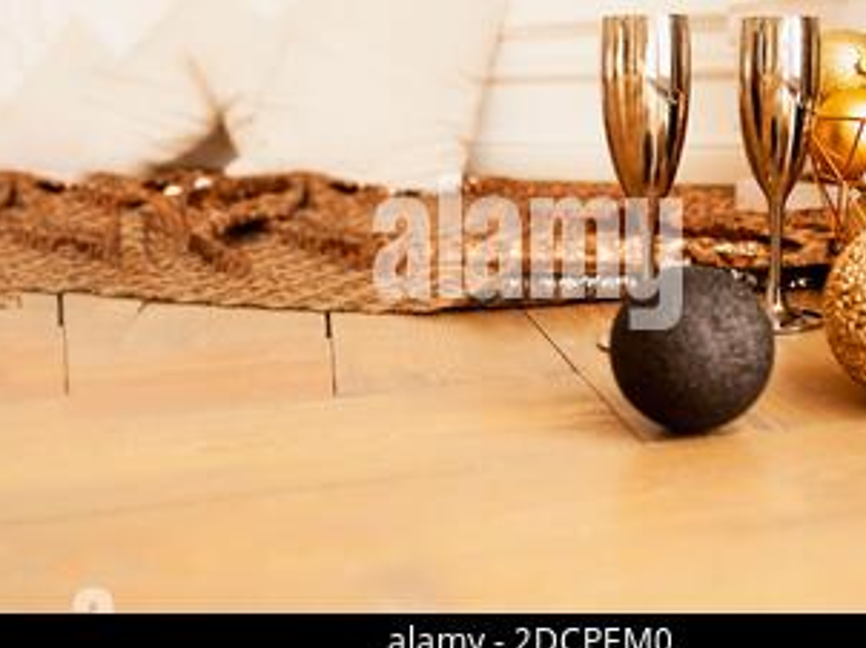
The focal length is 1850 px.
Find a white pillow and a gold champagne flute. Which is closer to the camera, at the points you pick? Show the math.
White pillow: pixel (377, 75), depth ≈ 213.4 cm
Gold champagne flute: pixel (778, 130), depth ≈ 130.8 cm
Comparison: 130.8 < 213.4
Closer to the camera: gold champagne flute
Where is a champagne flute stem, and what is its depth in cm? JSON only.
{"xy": [775, 259], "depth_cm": 135.7}
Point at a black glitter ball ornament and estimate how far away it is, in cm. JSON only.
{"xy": [695, 354], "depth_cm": 110.7}
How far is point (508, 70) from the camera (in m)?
2.272
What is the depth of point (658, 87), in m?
1.290
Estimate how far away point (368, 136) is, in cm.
209.9
